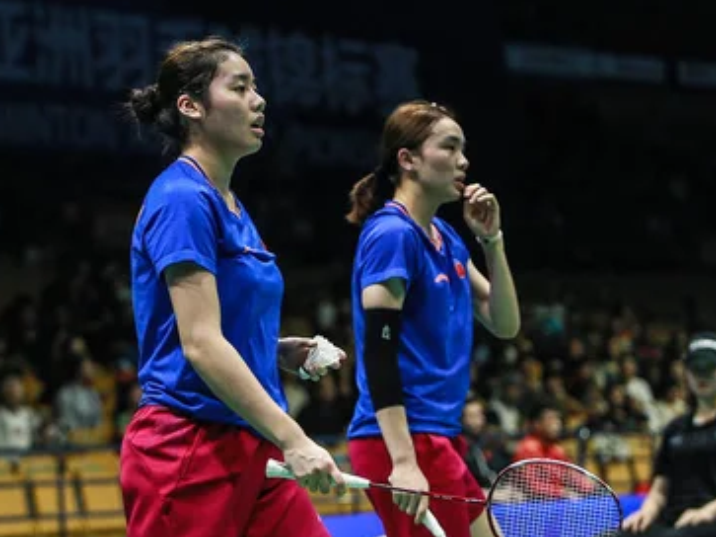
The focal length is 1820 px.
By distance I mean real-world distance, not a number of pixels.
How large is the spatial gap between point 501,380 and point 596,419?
0.88 meters

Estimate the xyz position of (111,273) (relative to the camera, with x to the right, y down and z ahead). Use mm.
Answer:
(-2180, 44, 16032)

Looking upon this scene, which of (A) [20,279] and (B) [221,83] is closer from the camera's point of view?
(B) [221,83]

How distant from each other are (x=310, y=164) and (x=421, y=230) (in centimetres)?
1188

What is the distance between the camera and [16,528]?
1047 cm

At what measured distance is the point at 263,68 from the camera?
52.2ft

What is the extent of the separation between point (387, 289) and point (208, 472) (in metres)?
1.14

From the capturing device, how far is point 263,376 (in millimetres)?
3603

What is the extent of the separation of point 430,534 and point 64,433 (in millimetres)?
7948

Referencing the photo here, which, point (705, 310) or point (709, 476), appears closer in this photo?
point (709, 476)

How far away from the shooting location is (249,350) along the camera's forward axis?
358 centimetres

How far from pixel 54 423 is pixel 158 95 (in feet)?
29.0

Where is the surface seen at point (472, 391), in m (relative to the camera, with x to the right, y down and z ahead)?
(0.92, 1.00, 14.78)

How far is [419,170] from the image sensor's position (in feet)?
15.7

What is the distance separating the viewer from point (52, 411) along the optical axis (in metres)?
12.8

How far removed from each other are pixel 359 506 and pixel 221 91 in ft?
26.3

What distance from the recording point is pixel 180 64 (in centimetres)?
367

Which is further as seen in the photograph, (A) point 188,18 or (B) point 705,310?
(B) point 705,310

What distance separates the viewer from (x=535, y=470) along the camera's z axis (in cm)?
441

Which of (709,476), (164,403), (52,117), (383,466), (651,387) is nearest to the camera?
(164,403)

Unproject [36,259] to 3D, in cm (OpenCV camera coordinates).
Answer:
(-300, -8, 1687)

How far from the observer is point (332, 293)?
1782 cm

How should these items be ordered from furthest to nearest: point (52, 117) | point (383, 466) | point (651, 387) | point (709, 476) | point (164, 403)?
point (651, 387) > point (52, 117) > point (709, 476) > point (383, 466) > point (164, 403)
